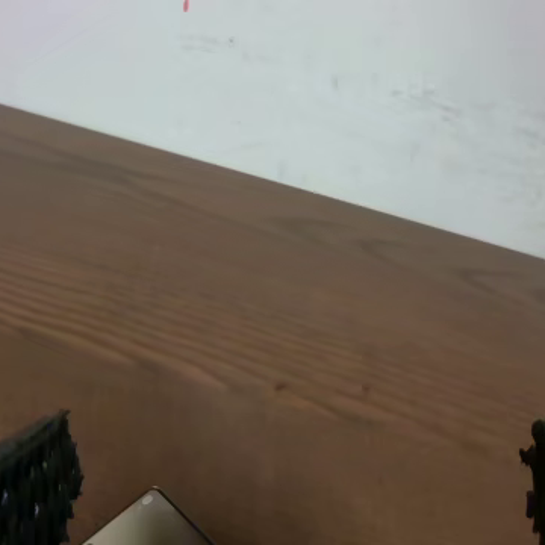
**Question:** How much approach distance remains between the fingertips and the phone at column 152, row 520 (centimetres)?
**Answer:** 8.8

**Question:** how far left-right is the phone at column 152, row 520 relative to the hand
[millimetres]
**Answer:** left by 78

